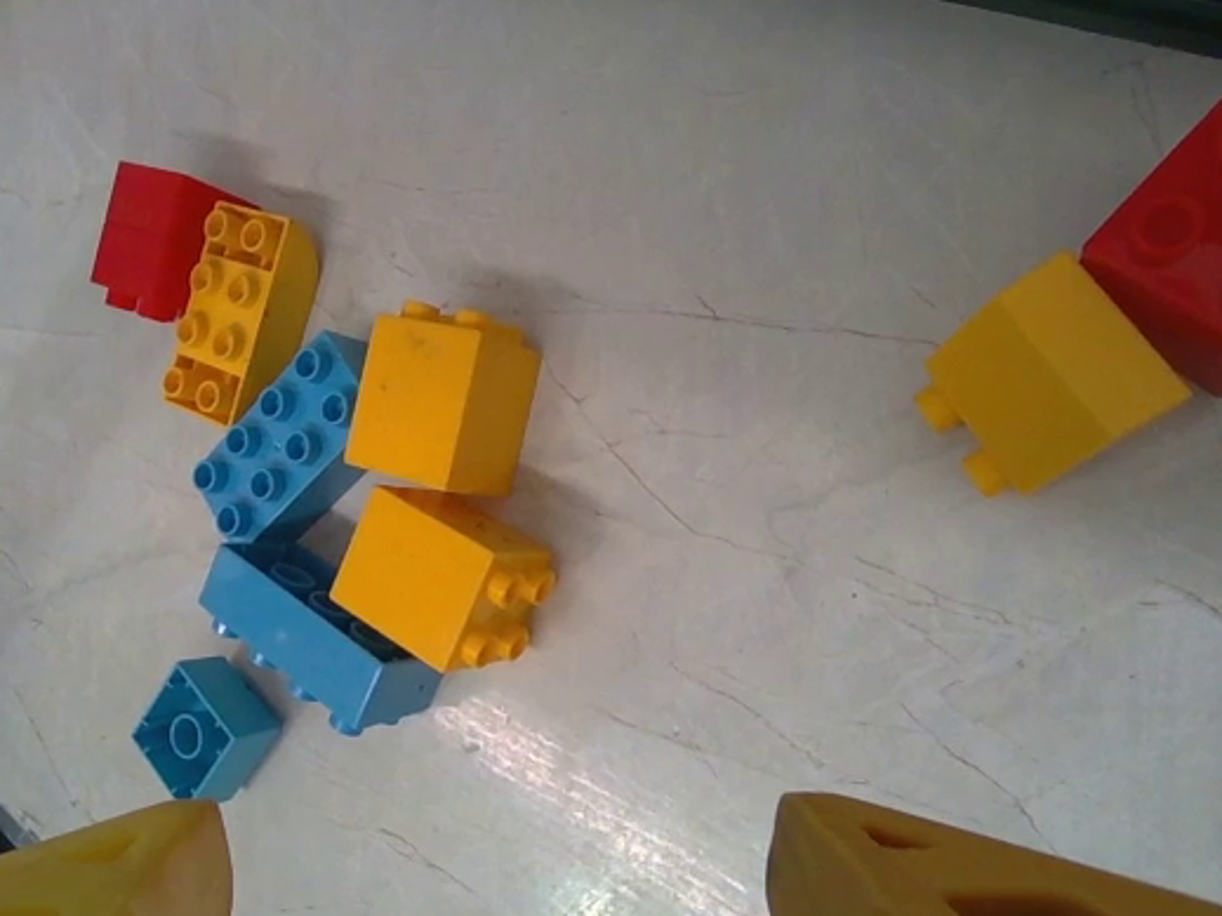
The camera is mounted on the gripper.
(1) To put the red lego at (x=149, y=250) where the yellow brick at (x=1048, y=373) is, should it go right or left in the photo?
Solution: right
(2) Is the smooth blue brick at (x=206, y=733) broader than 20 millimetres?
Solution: yes
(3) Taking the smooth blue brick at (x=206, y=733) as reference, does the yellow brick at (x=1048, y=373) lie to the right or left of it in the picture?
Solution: right
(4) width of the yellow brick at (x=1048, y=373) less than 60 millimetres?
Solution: yes
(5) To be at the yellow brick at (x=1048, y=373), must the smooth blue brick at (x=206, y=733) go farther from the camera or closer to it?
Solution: closer
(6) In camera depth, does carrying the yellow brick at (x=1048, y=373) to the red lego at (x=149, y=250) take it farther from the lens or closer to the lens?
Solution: farther
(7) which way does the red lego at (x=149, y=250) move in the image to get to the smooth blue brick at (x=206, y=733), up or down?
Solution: down
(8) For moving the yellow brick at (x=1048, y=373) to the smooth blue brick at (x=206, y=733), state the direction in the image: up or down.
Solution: down
